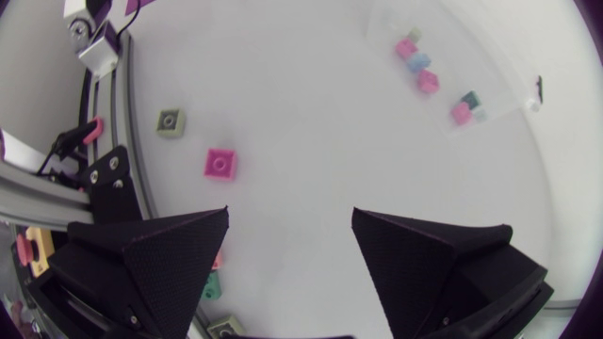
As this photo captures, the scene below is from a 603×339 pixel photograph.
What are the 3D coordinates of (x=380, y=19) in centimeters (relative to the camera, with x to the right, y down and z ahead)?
(13.7, -21.9, 26.5)

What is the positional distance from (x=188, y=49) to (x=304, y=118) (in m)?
0.23

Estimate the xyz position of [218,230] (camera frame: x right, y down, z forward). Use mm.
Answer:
(-35, 33, 92)

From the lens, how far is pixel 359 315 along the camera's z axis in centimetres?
19.9

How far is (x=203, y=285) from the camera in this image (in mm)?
75

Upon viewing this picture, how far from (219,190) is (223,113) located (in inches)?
3.90

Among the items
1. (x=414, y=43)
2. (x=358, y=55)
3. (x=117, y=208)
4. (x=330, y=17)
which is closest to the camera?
(x=117, y=208)

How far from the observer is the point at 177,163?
23.9cm

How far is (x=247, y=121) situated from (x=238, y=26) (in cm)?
19.3

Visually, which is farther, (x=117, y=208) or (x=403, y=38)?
(x=403, y=38)

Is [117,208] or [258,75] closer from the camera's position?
[117,208]

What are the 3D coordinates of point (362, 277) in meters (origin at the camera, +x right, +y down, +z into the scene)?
(0.081, 0.139, 0.215)

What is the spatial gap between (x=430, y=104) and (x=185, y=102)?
0.37 metres

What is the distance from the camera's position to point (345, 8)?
35.4cm

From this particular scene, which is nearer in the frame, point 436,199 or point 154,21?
point 436,199

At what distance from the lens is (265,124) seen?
26.1 cm

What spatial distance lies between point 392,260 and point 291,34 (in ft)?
1.14

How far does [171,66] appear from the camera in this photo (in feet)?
0.92

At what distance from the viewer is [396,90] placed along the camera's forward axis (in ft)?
0.97

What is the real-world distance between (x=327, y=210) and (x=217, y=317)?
0.19 meters

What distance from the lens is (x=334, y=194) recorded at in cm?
24.2

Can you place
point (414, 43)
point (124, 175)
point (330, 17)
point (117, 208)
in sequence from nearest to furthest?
point (117, 208) < point (124, 175) < point (414, 43) < point (330, 17)

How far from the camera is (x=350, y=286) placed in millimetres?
211
